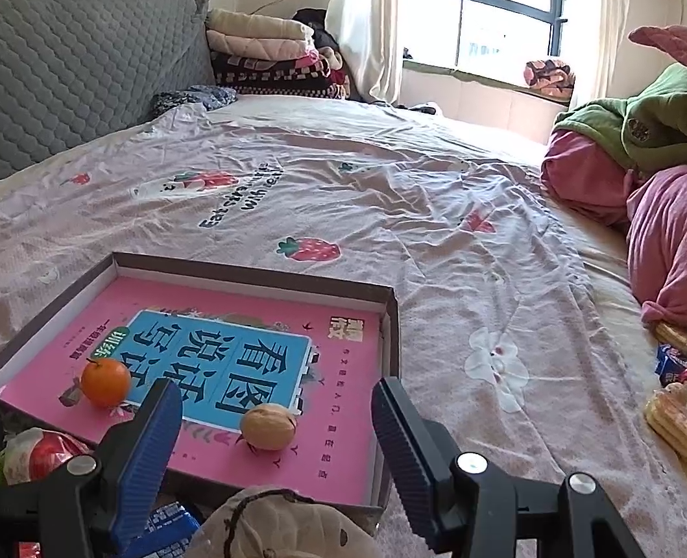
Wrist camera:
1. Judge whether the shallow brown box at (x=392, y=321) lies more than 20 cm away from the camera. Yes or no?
yes
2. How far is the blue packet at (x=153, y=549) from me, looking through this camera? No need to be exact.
It's roughly 15 cm from the lens.
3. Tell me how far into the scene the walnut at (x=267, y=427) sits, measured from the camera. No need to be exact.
Close to 22 cm.
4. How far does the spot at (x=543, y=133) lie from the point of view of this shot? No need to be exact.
Looks like 257 cm.
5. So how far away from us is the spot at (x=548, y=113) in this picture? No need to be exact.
Around 248 cm.
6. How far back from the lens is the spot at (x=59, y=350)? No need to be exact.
About 28 cm.
